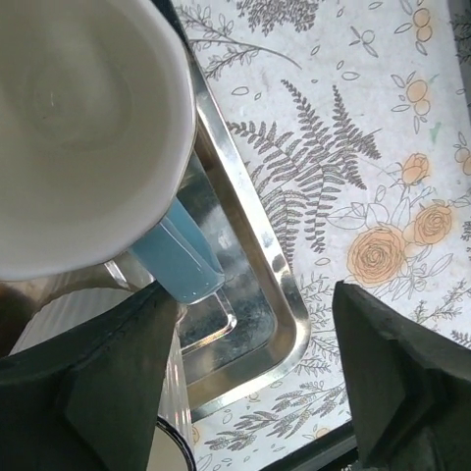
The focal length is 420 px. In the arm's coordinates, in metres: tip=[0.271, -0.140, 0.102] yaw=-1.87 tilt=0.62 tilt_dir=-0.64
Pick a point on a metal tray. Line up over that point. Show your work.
Metal tray: pixel (240, 196)
Spot straight below the gripper: (219, 227)
Error right in the picture ≈ 0.011 m
Error up in the picture ≈ 0.017 m
Picture right, in the arm's axes = (cos(yaw), sin(yaw)) = (cos(-1.87), sin(-1.87)) = (-0.295, -0.956)
Picture up, in the arm's axes = (-sin(yaw), cos(yaw)) = (0.956, -0.295)
Move = error right · picture right + error up · picture up = 0.011 · (-0.295, -0.956) + 0.017 · (0.956, -0.295) = (0.013, -0.016) m
Target = tip + move = (0.271, -0.140) + (0.013, -0.016) = (0.284, -0.156) m
Length of the move = √(0.013² + (-0.016)²) = 0.021 m
Already lined up (within 0.02 m)? 0.021 ≥ 0.02, so no
